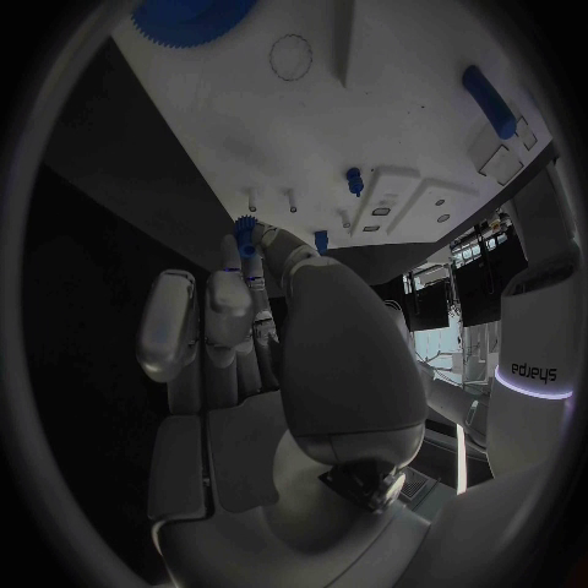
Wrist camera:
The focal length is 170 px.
Question: Which has more distance from the camera: the point at (284,213) or the point at (304,123)?
A: the point at (284,213)
B: the point at (304,123)
Answer: A: the point at (284,213)

Question: From the point at (386,203), how far is the point at (284,213)?
A: 8.1 cm
B: 5.3 cm
C: 12.3 cm
Answer: C: 12.3 cm

Question: Less than 6 cm between the lens and the point at (180,170)?
A: Yes
B: No
Answer: B: No

Question: How far do you reckon the point at (352,251) is from the point at (304,123)?
A: 26.0 cm
B: 12.1 cm
Answer: A: 26.0 cm

Question: From this vantage point, how far off is the point at (386,203)?
A: 16.4 cm
B: 38.0 cm
C: 24.9 cm
Answer: A: 16.4 cm

Question: Depth comparison between the point at (425,239) and the point at (341,120): which is farther?
A: the point at (425,239)
B: the point at (341,120)
Answer: A: the point at (425,239)

